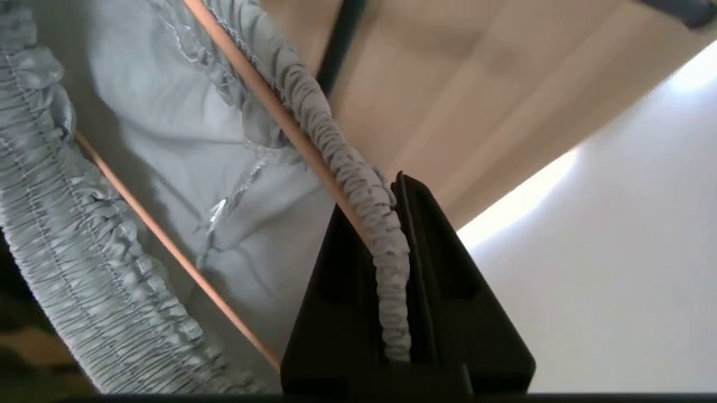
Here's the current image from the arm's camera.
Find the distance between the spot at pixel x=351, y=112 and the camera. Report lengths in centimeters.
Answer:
76.0 centimeters
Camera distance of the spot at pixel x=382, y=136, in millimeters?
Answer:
838 millimeters
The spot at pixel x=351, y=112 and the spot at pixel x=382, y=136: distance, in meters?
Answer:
0.111 meters
